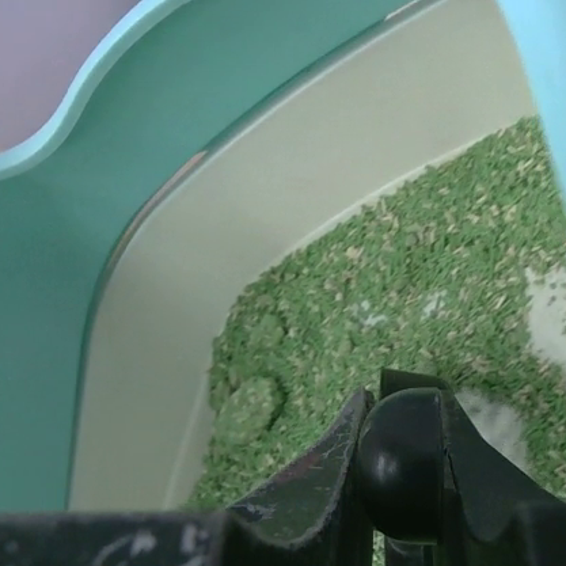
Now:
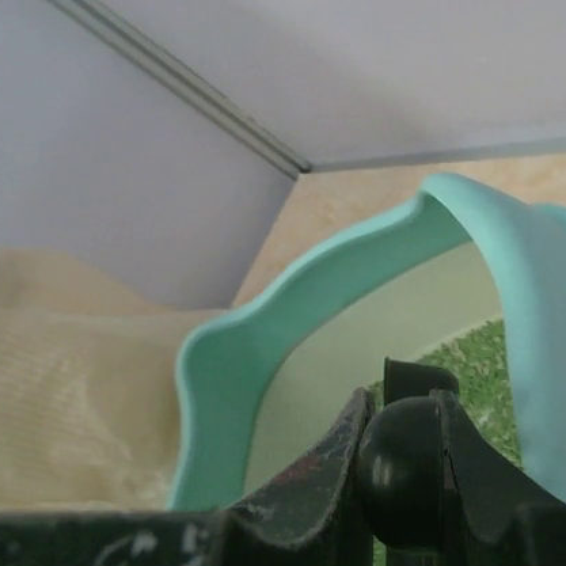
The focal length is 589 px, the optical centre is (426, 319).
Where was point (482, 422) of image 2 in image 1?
[438, 313]
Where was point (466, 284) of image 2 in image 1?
[404, 98]
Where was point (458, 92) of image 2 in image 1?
out of view
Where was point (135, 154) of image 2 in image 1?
out of view
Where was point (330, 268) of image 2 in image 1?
[167, 57]
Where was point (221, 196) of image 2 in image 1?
[43, 27]
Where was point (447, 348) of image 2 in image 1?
[377, 208]
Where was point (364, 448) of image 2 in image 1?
on the gripper
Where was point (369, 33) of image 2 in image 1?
out of view
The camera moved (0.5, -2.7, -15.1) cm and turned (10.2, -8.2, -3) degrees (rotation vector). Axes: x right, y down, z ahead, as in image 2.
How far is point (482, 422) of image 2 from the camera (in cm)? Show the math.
In image 1: (438, 313)
Lens distortion: small
With the camera's turn undone = (438, 313) rotated by (-10.2, 8.2, 3) degrees = (522, 422)
Shift in x = 522 − 482 = 40 px
Pixels from centre = 522 − 426 = 96 px
Depth = (focal length × move right − pixels from centre × move ahead) / shift = (589 × 0.5 − 96 × (-15.1)) / 40 = (294.5 − (-1449.6)) / 40 = 1744.1 / 40 = 43.6 cm
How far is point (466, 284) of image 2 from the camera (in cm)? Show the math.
In image 1: (404, 98)
Lens distortion: small
With the camera's turn undone = (404, 98) rotated by (-10.2, 8.2, 3) degrees = (496, 212)
Shift in y = 212 − 284 = -72 px
Pixels from centre = 212 − 319 = -107 px
Depth = (focal length × move down − pixels from centre × move ahead) / shift = (589 × (-2.7) − (-107) × (-15.1)) / (-72) = (-1590.3 − 1615.7) / (-72) = -3206 / (-72) = 44.5 cm
